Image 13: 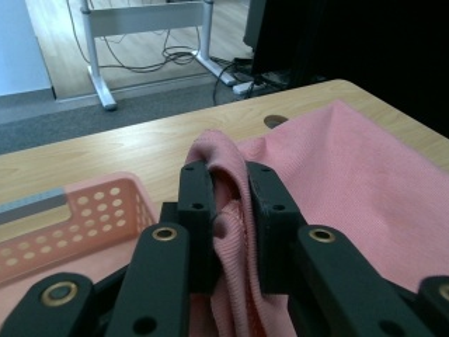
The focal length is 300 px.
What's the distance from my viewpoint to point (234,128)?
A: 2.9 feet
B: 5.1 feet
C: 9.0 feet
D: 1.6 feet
D
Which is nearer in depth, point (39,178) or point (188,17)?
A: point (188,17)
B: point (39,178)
B
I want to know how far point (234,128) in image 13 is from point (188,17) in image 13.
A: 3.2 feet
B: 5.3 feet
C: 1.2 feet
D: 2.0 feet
B
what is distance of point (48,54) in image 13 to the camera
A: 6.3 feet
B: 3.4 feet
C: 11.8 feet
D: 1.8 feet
A
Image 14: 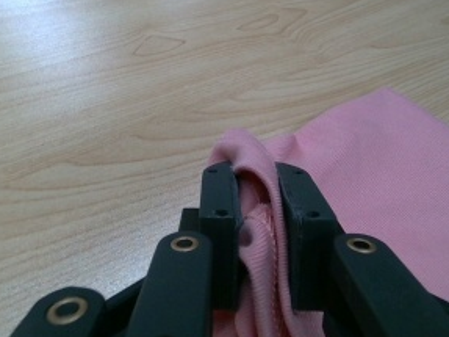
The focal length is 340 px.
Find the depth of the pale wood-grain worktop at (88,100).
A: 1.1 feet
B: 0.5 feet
B
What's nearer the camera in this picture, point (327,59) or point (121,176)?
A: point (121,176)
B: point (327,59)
A
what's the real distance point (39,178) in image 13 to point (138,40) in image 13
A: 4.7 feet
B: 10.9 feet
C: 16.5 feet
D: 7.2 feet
D
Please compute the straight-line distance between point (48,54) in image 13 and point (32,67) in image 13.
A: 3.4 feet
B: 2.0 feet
B
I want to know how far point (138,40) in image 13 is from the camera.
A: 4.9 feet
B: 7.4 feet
B
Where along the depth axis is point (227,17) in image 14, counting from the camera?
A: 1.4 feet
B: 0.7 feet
B
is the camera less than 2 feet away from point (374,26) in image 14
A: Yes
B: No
A
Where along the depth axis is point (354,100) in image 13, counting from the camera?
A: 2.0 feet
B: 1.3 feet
A
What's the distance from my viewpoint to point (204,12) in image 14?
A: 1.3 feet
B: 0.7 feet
B
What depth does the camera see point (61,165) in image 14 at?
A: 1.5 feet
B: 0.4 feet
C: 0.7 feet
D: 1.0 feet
B
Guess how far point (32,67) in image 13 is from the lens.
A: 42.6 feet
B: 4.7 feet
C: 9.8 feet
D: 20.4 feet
B
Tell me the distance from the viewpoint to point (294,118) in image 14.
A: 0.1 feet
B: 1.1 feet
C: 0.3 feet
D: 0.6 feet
D
